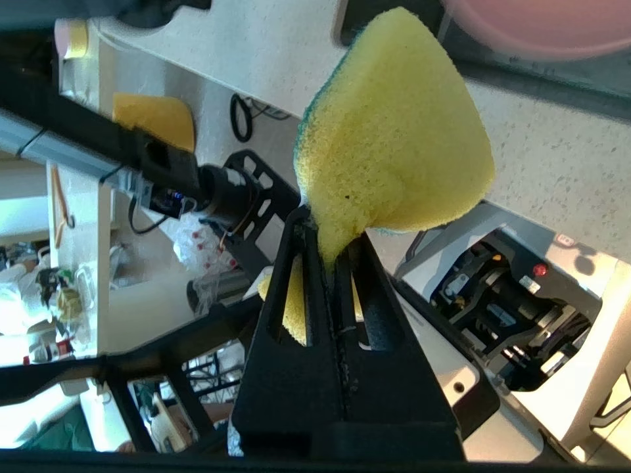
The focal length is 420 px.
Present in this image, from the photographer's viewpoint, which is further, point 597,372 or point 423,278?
point 423,278

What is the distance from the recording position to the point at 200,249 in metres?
2.26

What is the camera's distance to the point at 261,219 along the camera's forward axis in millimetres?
678

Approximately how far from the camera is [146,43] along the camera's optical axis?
34.57 inches

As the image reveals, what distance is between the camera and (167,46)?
81.4 cm

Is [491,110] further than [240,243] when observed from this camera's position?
No

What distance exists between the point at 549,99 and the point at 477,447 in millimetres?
351

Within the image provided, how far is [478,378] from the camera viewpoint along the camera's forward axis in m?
0.49

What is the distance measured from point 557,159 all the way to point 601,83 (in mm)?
222

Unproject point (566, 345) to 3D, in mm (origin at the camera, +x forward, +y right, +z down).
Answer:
(1075, 606, 265)

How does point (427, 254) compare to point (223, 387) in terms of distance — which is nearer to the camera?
point (427, 254)

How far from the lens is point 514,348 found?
1209mm

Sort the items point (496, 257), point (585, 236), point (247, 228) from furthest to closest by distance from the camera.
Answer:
point (496, 257) > point (247, 228) > point (585, 236)

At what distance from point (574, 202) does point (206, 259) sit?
203.7cm

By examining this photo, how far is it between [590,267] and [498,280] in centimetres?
20.7

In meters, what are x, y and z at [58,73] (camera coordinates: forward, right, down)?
(1.253, -0.800, -0.506)

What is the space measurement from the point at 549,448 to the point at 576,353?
643 millimetres

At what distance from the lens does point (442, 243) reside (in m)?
1.16

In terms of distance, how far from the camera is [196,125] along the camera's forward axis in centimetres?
238.6

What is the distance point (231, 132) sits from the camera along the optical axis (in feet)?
7.10

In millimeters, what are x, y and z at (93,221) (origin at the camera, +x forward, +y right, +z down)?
(1311, -715, -50)

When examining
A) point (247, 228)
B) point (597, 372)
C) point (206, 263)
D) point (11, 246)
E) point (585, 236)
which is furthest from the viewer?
point (11, 246)

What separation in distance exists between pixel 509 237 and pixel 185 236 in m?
1.76
